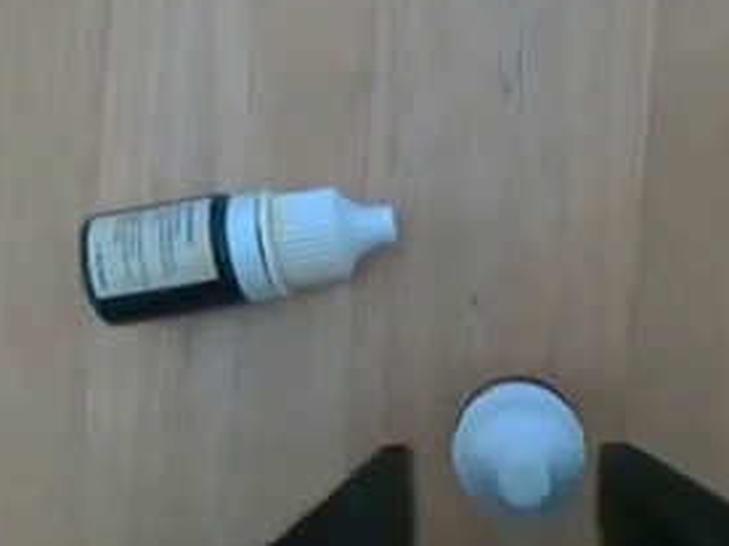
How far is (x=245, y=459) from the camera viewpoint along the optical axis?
142 millimetres

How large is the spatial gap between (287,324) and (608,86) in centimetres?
6.4

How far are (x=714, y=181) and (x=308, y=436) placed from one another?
7.7 cm

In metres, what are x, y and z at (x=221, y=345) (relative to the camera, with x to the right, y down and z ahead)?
(-0.023, 0.012, 0.143)

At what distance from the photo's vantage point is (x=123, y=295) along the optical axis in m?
0.130

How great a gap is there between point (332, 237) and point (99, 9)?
58mm

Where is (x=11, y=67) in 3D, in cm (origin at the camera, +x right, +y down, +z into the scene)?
(-5.9, -3.4, 15.0)

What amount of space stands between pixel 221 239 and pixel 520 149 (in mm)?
49

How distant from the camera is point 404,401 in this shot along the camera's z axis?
13.9 centimetres

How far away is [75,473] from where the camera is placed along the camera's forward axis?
146 millimetres

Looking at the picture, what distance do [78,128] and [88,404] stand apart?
46 millimetres

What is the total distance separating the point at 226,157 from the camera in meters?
0.144

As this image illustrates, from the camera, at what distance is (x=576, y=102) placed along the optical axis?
13.7 centimetres

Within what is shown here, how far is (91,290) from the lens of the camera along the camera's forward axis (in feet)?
0.429

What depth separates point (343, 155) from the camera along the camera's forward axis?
0.465ft

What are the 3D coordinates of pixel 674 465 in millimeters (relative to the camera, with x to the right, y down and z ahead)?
(50, 31, 133)

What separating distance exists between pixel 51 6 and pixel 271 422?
7.8cm

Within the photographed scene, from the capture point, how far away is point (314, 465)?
140 millimetres
